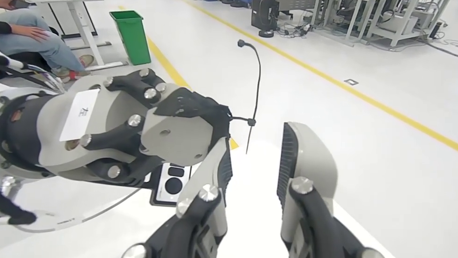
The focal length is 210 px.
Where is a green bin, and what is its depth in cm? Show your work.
Location: (128, 23)
Endpoints: (122, 40), (144, 31)
Span in pixels = sqrt((144 - 122)^2 + (40 - 31)^2) = 24 px
True span: about 23.1 cm
Distance from the camera = focal length * true span / span in pixels = 210 * 23.1 / 24 = 202.1 cm
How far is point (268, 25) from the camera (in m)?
3.424
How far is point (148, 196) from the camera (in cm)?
40.5
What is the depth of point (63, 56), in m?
1.689
